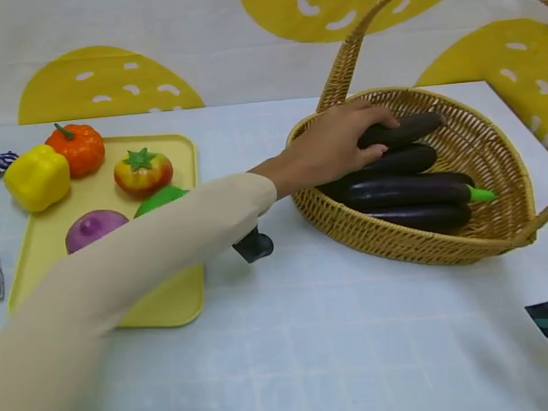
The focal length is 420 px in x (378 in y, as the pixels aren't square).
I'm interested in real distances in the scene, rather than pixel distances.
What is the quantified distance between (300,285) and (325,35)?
0.378 metres

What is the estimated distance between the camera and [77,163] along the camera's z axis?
1.677 ft

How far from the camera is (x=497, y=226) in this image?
553 mm

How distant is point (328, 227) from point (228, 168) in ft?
0.527

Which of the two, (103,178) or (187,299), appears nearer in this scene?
(187,299)

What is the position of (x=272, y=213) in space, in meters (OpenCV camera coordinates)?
(-0.003, 0.011, 0.559)

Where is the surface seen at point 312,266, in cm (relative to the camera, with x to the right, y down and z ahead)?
(4.1, 7.9, 52.1)

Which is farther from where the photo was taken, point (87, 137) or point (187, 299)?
point (87, 137)

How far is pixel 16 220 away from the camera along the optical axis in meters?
0.488

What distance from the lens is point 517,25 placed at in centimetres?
67.3

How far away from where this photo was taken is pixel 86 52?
0.530 m

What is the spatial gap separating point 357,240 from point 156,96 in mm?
364

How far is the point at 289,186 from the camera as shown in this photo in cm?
39.6

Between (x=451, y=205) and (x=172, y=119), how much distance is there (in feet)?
1.299

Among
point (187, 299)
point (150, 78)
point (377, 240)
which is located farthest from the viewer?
point (150, 78)

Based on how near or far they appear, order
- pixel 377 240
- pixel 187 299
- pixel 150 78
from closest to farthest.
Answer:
pixel 187 299 < pixel 377 240 < pixel 150 78

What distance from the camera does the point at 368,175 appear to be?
1.807 ft

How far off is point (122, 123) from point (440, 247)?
1.534 ft

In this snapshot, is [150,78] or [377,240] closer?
[377,240]

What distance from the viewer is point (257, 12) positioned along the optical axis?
0.539m

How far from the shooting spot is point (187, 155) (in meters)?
0.577

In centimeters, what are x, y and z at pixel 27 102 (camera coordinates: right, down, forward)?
(-37.3, -17.7, 56.8)

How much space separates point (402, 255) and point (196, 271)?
0.231 meters
